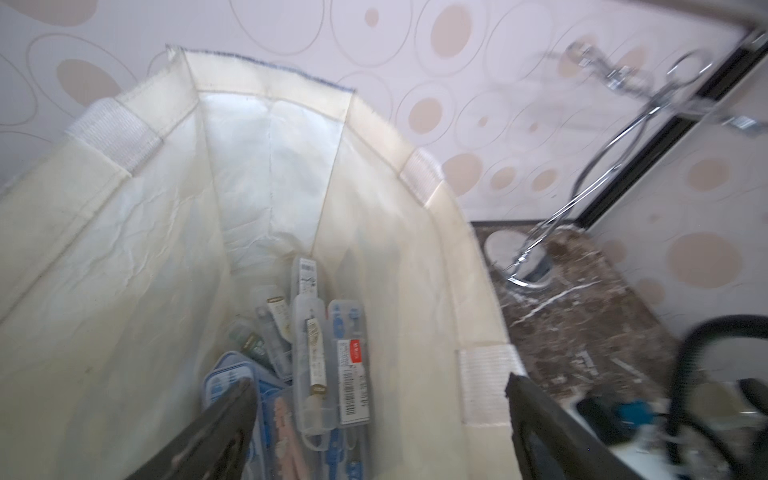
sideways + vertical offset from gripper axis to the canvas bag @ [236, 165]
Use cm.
left: 15.4 centimetres, up: 2.5 centimetres

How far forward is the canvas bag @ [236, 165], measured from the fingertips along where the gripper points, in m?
about 0.227 metres

